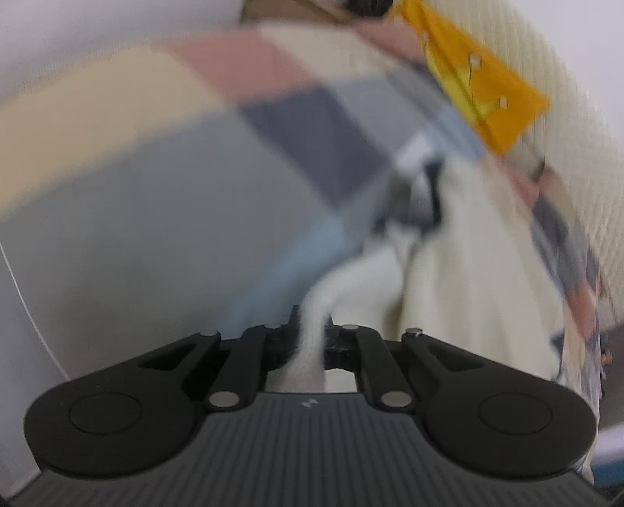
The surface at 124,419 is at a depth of 0.049 m.
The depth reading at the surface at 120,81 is 0.278 m.
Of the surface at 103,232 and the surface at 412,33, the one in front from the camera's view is the surface at 103,232.
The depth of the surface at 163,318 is 0.195 m.
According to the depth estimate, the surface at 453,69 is 0.766 m from the camera.
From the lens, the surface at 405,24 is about 0.744 m away.
